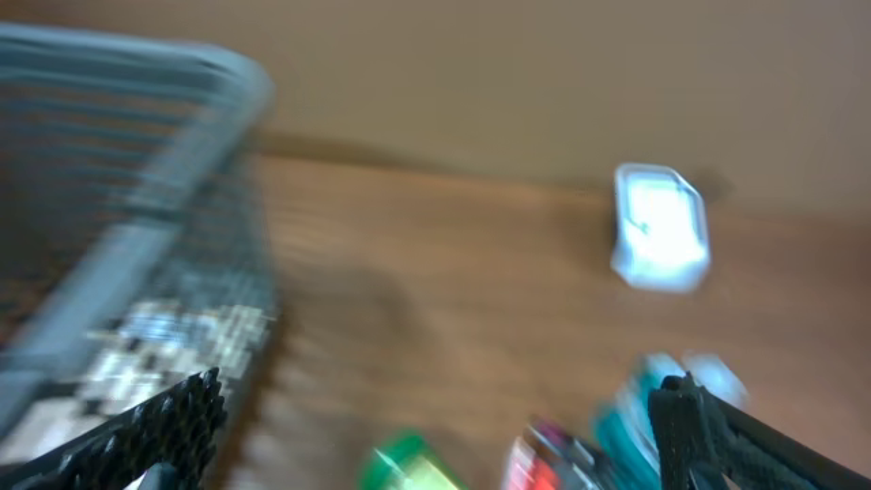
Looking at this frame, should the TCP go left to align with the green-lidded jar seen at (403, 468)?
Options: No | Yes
Yes
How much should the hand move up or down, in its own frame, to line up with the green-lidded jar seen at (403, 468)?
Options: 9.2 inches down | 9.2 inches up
9.2 inches down
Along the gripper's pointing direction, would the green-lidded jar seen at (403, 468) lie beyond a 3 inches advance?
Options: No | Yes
Yes
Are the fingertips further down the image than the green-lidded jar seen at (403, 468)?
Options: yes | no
no
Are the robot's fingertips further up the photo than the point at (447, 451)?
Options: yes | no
yes
